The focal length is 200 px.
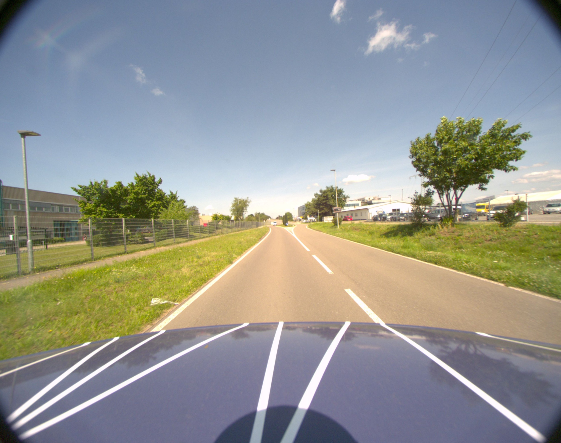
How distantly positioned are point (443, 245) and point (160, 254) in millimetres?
13435

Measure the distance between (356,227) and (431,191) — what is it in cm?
1249

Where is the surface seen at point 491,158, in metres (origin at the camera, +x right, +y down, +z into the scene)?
(10.22, -3.17, 9.59)

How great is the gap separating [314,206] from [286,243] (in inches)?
1961

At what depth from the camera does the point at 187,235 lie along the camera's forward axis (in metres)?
21.5

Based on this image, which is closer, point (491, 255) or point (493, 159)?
point (491, 255)

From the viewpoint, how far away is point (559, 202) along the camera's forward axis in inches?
1194

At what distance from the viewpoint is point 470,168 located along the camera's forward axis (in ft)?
34.9

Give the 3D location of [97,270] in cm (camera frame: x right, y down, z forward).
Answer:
(-742, 187, 795)

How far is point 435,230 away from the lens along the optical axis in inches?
479

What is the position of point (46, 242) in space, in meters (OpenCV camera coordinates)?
(-8.85, 0.71, 7.42)

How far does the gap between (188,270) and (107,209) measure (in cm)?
2083

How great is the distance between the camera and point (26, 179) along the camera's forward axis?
7181 mm

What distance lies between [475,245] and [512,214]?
2038 millimetres

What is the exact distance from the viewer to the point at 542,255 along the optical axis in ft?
21.3

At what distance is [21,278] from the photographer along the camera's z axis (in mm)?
6707

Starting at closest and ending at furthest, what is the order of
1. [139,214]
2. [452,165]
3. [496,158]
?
[496,158] < [452,165] < [139,214]

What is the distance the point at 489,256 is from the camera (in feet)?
25.2

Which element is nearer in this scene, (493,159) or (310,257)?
(310,257)

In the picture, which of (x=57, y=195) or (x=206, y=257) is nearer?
(x=206, y=257)

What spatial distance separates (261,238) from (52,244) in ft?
44.2

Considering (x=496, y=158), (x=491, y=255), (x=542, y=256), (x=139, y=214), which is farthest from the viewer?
(x=139, y=214)

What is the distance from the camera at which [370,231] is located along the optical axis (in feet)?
63.4
